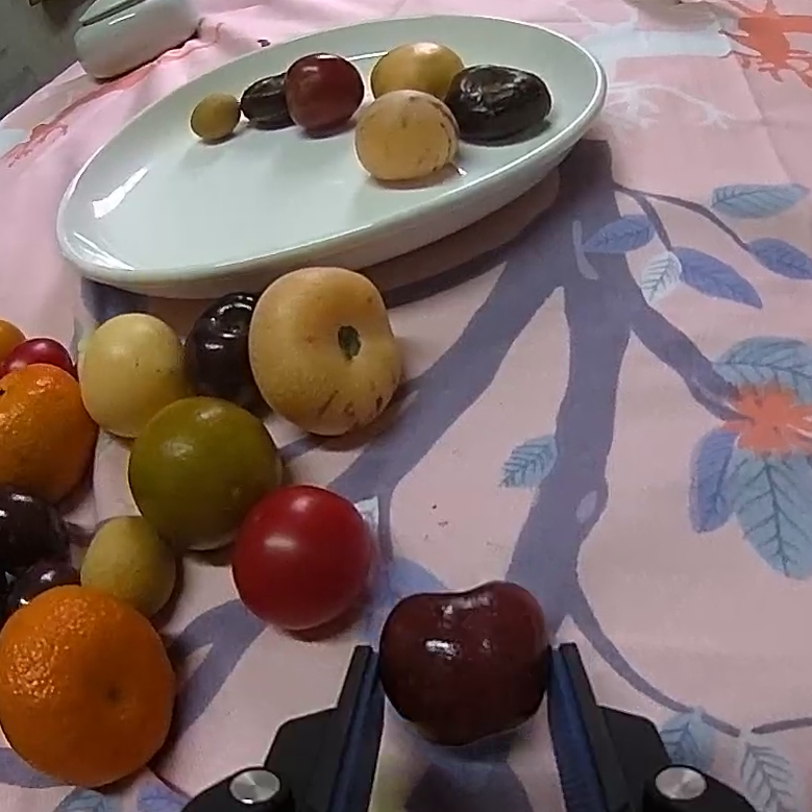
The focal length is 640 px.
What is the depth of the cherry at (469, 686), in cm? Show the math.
Actual size ≈ 2.9 cm
Edges: (453, 592), (479, 743)
Size in the image = √((479 - 453)² + (743 - 592)²) = 153 px
Distance = focal length · actual size / size in the image = 640 · 2.9 / 153 = 12.1 cm
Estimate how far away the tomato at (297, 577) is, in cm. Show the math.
Actual size ≈ 3.3 cm
Edges: (273, 627), (339, 494)
Size in the image = √((339 - 273)² + (627 - 494)²) = 148 px
Distance = focal length · actual size / size in the image = 640 · 3.3 / 148 = 14.3 cm
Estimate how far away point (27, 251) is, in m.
0.285
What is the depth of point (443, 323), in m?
0.199
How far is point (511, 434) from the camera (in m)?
0.171
